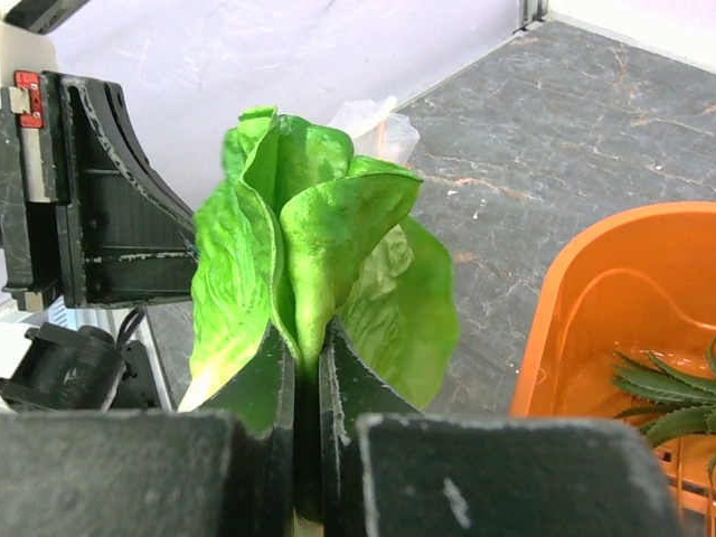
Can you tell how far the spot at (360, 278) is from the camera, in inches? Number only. 5.4
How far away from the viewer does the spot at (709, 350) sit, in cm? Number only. 31.5
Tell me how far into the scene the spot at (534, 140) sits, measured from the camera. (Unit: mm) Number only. 586
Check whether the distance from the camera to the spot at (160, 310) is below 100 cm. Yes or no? Yes
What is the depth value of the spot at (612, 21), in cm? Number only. 68.2
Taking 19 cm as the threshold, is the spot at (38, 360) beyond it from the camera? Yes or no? Yes
